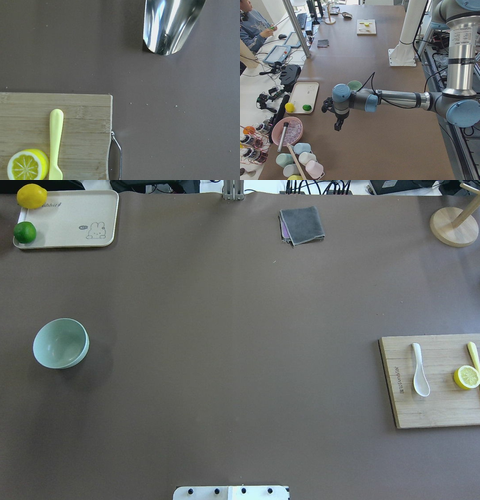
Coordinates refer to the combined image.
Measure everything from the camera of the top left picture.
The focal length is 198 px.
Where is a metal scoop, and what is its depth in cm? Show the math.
Position in the image: (173, 18)
Edge pixels: (143, 19), (195, 22)
Size in the image = sqrt((195 - 143)^2 + (22 - 19)^2) = 52 px
Actual size: about 8.6 cm
Distance from the camera = focal length * actual size / size in the image = 198 * 8.6 / 52 = 32.7 cm
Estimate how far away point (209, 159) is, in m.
0.35
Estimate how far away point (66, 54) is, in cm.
36.2
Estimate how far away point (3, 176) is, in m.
0.34
